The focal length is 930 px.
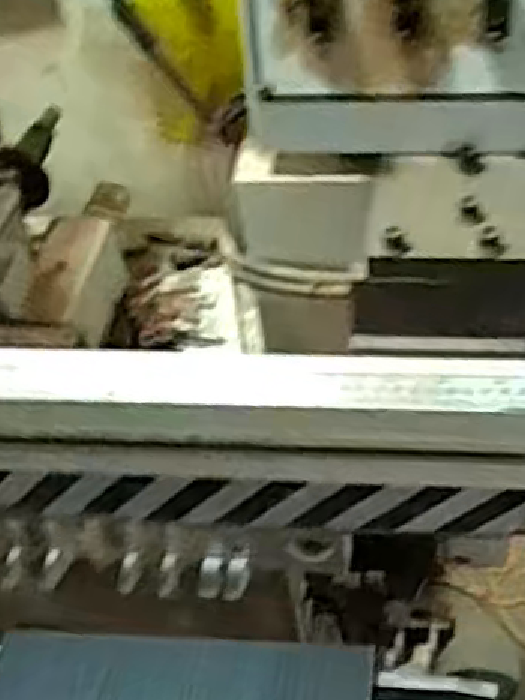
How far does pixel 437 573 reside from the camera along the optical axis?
168.3 centimetres

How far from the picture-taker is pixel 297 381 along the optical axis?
1.756 feet

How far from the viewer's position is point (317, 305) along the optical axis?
0.618 m

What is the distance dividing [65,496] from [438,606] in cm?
117.5

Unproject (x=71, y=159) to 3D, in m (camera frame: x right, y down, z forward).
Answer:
(-0.354, -0.350, 1.849)

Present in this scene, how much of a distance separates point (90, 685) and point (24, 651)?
59 millimetres

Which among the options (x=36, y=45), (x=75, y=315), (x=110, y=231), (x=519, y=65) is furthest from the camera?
(x=36, y=45)

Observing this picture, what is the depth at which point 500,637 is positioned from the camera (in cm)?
157.2

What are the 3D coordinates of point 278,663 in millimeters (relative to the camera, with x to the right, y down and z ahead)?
(10, 217, 626)

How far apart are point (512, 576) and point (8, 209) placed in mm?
1140

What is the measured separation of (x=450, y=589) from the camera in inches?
65.02

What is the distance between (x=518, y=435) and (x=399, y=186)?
15.6 centimetres

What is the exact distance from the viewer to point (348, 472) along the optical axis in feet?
1.891

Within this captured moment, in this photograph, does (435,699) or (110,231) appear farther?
(110,231)

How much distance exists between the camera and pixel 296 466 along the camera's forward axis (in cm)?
57.9

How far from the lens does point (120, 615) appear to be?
1211 millimetres

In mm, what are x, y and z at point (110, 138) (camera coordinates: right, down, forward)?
(-282, -391, 1856)

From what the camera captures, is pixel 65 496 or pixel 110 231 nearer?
pixel 65 496

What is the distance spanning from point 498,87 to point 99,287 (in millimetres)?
521

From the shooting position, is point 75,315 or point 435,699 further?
point 75,315

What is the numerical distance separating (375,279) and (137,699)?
334 mm

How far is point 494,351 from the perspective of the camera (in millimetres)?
522

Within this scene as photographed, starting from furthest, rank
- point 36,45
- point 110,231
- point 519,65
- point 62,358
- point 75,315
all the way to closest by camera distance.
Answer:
point 36,45
point 110,231
point 75,315
point 62,358
point 519,65
